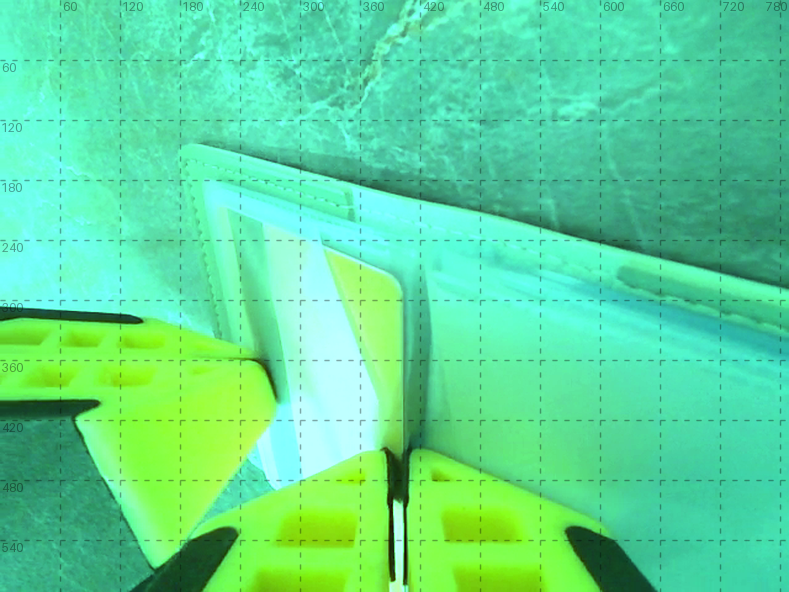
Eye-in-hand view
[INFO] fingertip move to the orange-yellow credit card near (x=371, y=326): 0.6 cm left, then 2.6 cm up, then 1.1 cm forward.
